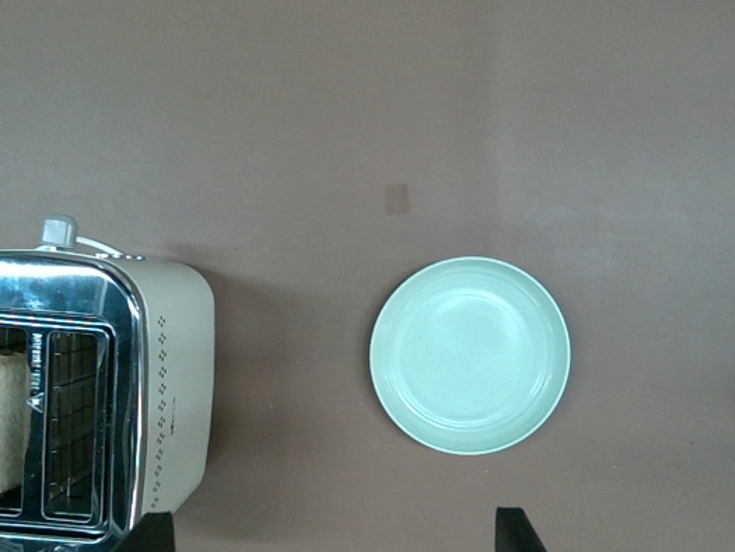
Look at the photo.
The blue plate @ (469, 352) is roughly 199 mm across.
